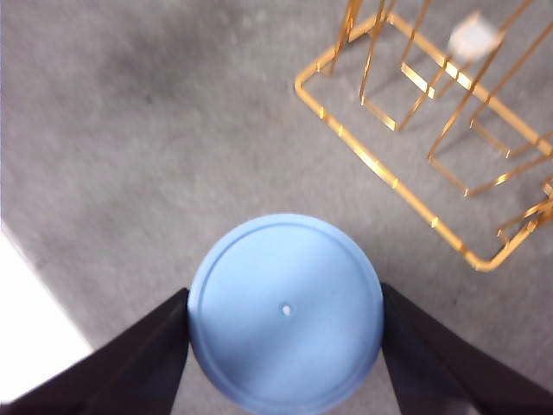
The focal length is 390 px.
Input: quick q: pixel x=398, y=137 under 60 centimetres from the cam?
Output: yes
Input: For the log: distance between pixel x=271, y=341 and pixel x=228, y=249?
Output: 2.9 centimetres
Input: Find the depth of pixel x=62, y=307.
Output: 28.5 centimetres
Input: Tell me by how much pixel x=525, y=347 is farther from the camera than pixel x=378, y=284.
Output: 17.2 centimetres
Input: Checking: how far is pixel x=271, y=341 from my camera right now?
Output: 11.0 centimetres
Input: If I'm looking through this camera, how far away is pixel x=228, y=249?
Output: 11.8 centimetres
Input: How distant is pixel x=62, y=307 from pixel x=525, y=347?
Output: 34.0 centimetres
